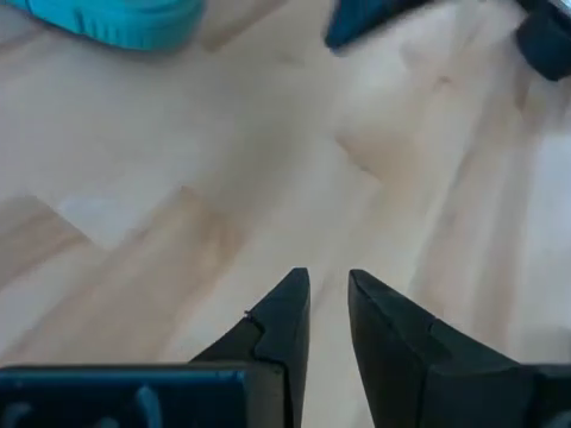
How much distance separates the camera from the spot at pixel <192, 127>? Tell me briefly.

It's 0.218m away.

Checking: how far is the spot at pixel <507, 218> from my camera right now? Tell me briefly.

That's 0.319m.

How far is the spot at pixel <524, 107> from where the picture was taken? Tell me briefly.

Looks like 0.419m.

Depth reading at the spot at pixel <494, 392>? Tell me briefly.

Roughly 0.040m.

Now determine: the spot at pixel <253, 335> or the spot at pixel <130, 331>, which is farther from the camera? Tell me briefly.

It would be the spot at pixel <130, 331>.

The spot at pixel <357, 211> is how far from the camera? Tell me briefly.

Maybe 0.246m.

